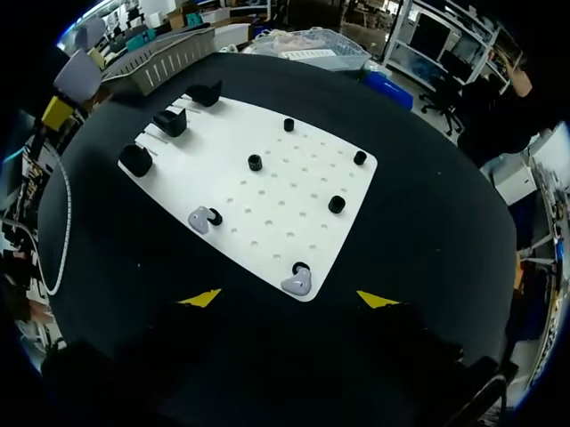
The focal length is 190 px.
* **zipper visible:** False
* **the surface at (158, 169) ↔ the surface at (347, 298) distance:** 229 millimetres
* **the surface at (332, 192) distance from viewpoint:** 161 millimetres
